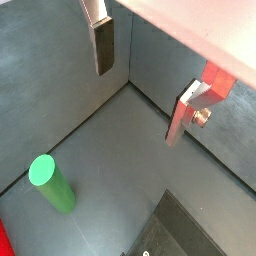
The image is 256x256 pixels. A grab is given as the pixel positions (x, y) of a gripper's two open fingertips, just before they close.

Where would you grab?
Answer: [[34, 201], [66, 164]]

